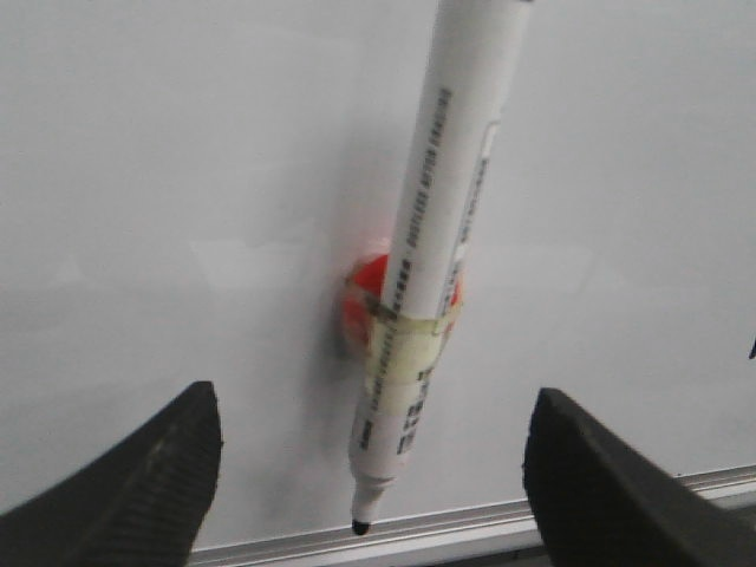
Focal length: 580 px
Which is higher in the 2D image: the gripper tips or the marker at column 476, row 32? the marker at column 476, row 32
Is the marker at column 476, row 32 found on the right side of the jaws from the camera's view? yes
